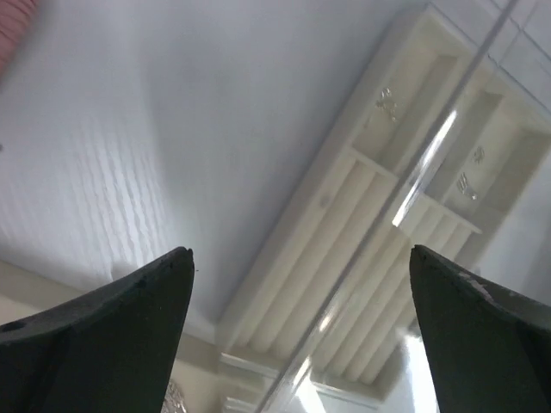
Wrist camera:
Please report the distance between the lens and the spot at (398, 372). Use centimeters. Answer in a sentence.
The spot at (398, 372) lies at roughly 30.1 cm from the camera.
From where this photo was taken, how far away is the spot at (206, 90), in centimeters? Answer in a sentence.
Relative to the camera, the spot at (206, 90) sits at a depth of 20.8 cm.
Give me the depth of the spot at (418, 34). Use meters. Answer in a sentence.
In this image, the depth of the spot at (418, 34) is roughly 0.222 m.
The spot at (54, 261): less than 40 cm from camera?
yes
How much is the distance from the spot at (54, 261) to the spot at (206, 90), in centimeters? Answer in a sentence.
The estimated distance from the spot at (206, 90) to the spot at (54, 261) is 12.9 cm.
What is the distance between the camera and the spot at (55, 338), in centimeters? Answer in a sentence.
The distance from the camera to the spot at (55, 338) is 6.9 cm.
